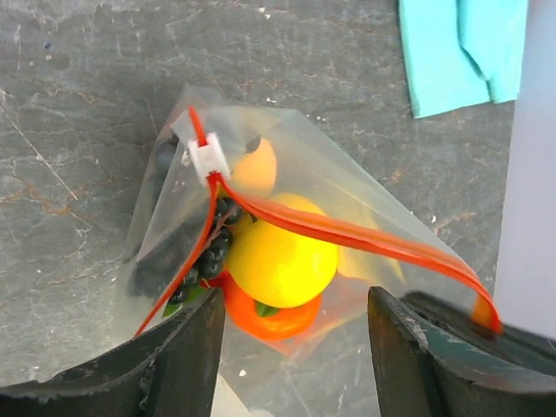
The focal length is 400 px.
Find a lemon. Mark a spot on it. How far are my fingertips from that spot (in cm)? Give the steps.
Where the fingertips would meet: pixel (294, 296), depth ≈ 14.9 cm
Lemon: pixel (281, 268), depth ≈ 25.4 cm
Ahead = object depth − fingertip depth = 25.4 − 14.9 = 10.5 cm
Right of the fingertips ≈ -1.0 cm
Down from the fingertips ≈ -0.4 cm
Straight-line distance = √(ahead² + right² + down²) = √(10.5² + (-1.0)² + (-0.4)²) = 10.6 cm
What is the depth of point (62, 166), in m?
0.282
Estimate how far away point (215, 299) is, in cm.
13.3
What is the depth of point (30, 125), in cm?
26.9
